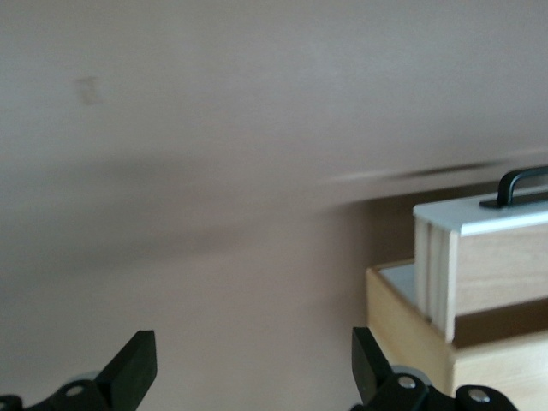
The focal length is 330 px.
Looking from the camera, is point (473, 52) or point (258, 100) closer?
point (258, 100)

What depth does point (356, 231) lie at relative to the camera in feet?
1.602

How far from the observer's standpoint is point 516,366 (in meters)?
0.341

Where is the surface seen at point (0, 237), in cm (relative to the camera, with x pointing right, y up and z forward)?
(-34.3, -3.5, 40.8)

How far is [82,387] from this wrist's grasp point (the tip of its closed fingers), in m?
0.079

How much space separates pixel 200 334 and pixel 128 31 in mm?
409

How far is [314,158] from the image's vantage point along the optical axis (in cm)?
44.6

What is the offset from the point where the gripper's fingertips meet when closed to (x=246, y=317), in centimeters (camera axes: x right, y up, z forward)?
(-3.5, -10.0, 33.3)

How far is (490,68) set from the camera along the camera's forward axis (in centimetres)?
45.1

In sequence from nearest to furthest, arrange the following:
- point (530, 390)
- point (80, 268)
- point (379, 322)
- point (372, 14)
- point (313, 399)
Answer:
point (530, 390) < point (372, 14) < point (80, 268) < point (379, 322) < point (313, 399)

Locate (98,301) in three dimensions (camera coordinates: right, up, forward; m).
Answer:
(-0.244, -0.127, 0.452)

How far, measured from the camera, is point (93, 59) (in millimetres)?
371

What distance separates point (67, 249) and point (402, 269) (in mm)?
471

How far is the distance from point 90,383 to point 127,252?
35.9 centimetres

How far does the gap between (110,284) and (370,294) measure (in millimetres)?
376

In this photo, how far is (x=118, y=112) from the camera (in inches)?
15.38

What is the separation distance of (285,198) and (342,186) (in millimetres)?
83

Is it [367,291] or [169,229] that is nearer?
[169,229]

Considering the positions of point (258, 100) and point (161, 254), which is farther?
point (161, 254)

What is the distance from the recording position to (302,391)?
55.6cm

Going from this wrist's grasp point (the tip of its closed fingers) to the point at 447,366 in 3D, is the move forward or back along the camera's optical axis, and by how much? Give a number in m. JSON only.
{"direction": "forward", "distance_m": 0.172}

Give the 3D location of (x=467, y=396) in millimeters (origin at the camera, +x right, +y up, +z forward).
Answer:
(56, -55, 96)

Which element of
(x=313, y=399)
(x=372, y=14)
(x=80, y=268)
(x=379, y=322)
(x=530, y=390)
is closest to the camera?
(x=530, y=390)

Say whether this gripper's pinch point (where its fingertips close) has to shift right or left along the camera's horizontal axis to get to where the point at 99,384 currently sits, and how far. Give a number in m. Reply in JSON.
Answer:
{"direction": "left", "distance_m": 0.050}

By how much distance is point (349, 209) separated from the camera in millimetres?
476

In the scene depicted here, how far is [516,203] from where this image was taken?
1.109ft

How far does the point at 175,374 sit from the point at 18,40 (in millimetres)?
476
